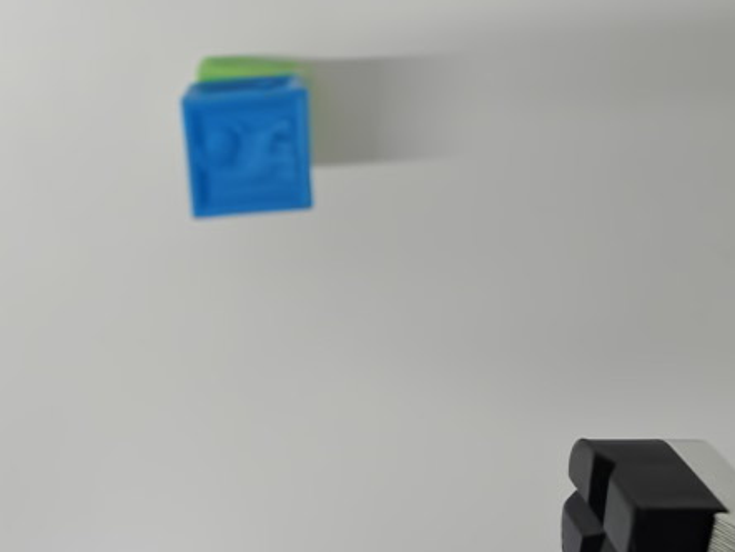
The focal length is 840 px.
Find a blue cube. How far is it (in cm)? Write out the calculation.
Pixel: (246, 125)
Opposite edges: (188, 150), (309, 140)
Size in pixels = sqrt((309 - 188)^2 + (150 - 140)^2) = 121 px
Physical size ≈ 5.2 cm
Distance = focal length * physical size / size in pixels = 840 * 5.2 / 121 = 36.1 cm
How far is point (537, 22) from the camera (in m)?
0.444
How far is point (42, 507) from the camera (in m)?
0.529
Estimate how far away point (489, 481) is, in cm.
52.1
